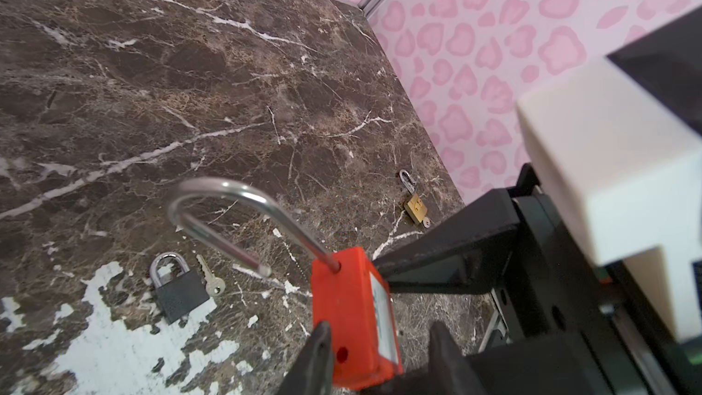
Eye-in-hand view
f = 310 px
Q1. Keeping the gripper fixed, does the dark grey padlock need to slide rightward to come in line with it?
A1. yes

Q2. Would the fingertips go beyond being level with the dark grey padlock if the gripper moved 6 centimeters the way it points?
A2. no

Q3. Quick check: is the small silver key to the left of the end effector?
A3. yes

